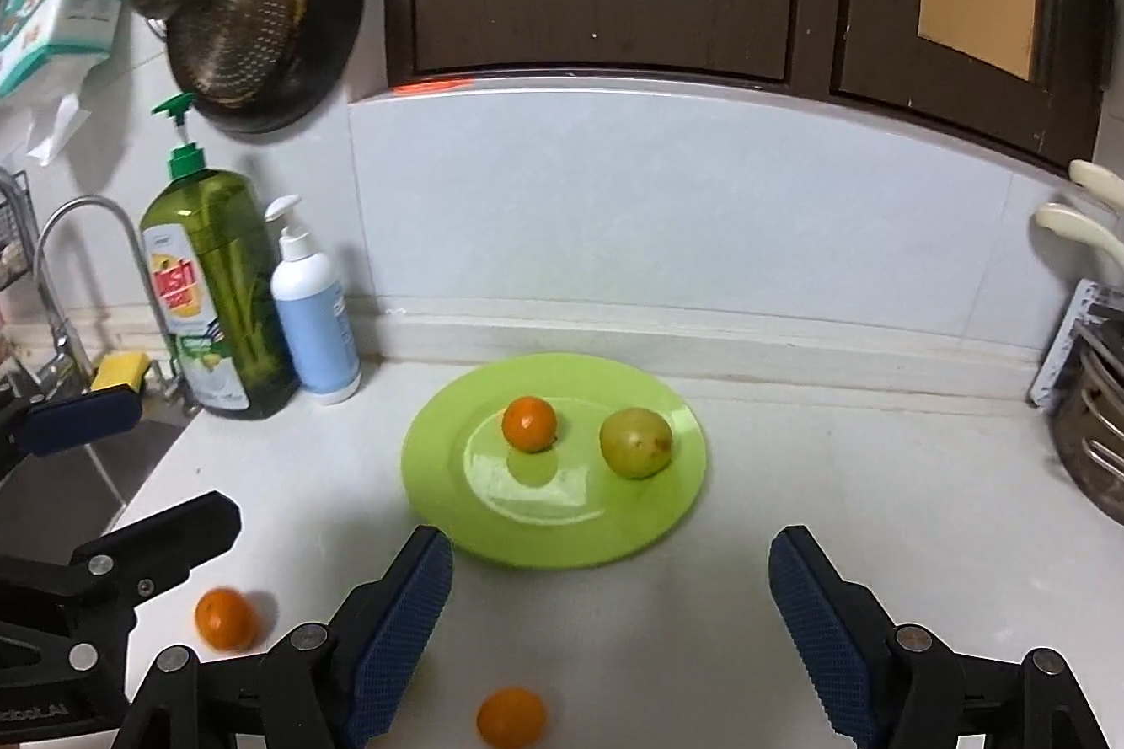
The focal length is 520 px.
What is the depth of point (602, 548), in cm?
30.4
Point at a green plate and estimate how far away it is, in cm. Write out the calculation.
Location: (553, 507)
Edges: (402, 460), (705, 460)
Size in pixels = 705 - 402 = 303 px
Real size ~ 21.6 cm
Distance from the camera = focal length * real size / size in pixels = 520 * 21.6 / 303 = 37.1 cm
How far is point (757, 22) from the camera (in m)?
0.353
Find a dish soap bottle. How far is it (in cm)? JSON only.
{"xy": [306, 286], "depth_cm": 35.5}
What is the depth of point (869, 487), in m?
0.368
